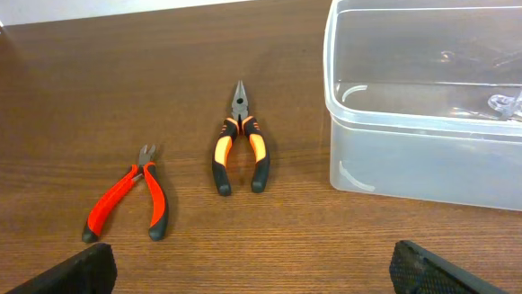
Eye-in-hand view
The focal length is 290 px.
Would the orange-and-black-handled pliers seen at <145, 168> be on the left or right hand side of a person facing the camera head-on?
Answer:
right
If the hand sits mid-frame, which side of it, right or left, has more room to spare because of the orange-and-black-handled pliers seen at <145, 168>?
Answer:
right
